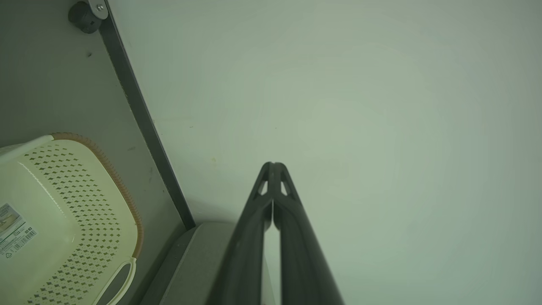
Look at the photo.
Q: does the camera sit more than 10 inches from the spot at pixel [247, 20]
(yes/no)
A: yes
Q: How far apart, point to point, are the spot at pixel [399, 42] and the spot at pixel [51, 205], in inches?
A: 32.8 inches
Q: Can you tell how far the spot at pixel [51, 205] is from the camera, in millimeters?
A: 395 millimeters
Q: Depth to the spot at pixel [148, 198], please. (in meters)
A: 0.668 meters
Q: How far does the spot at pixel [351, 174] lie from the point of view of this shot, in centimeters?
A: 65.1 centimeters
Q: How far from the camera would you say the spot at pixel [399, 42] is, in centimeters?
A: 45.3 centimeters
